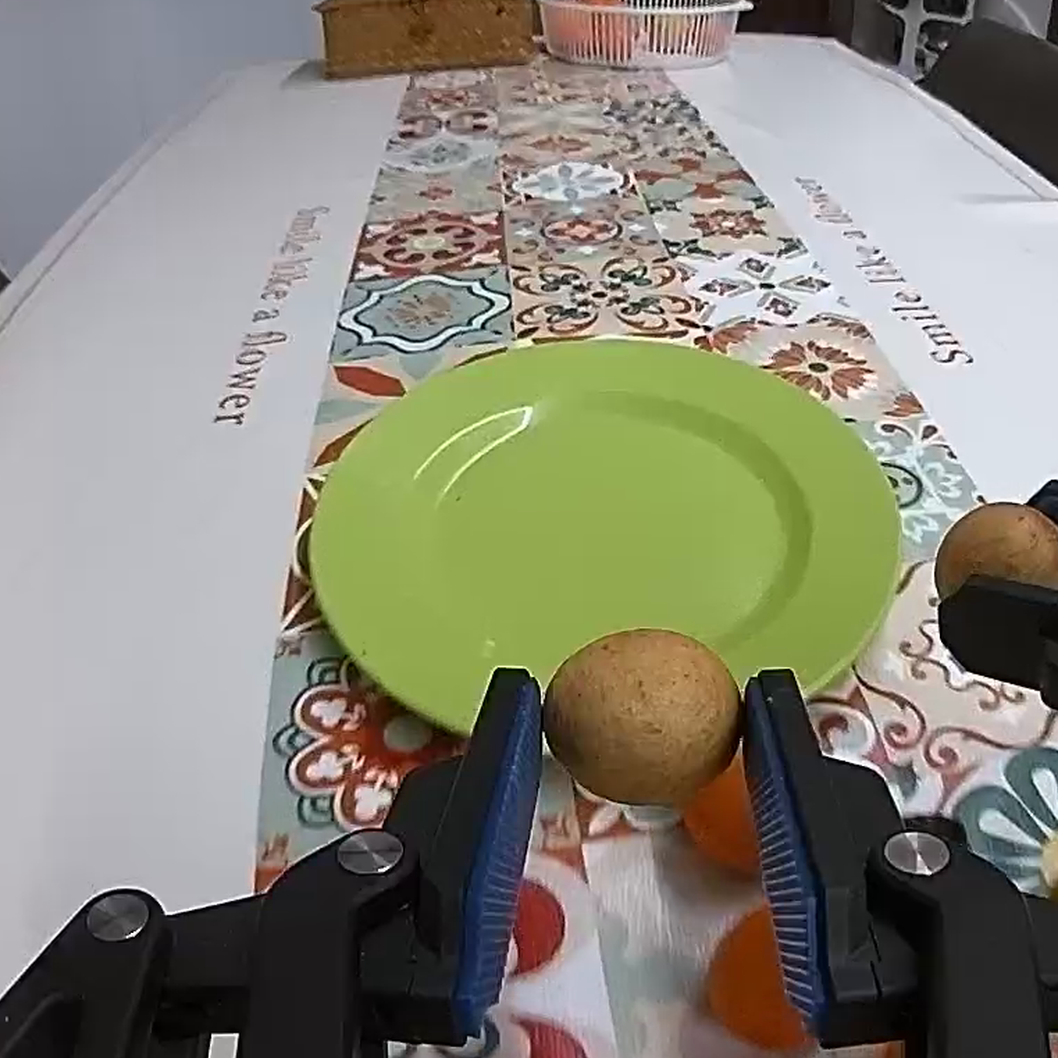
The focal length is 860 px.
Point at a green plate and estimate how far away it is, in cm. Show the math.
Location: (547, 501)
Edge pixels: (309, 559), (892, 492)
Size in the image = √((892 − 309)² + (559 − 492)²) = 587 px
Real size ≈ 21.8 cm
Distance from the camera = focal length × real size / size in the image = 860 × 21.8 / 587 = 31.9 cm
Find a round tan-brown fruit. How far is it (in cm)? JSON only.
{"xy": [638, 708], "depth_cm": 11.3}
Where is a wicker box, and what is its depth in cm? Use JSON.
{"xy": [477, 17], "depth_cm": 87.7}
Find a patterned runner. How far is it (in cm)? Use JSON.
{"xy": [547, 199], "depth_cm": 58.8}
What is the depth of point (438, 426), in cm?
35.1
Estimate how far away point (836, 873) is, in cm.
7.8
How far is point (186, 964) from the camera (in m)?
0.06
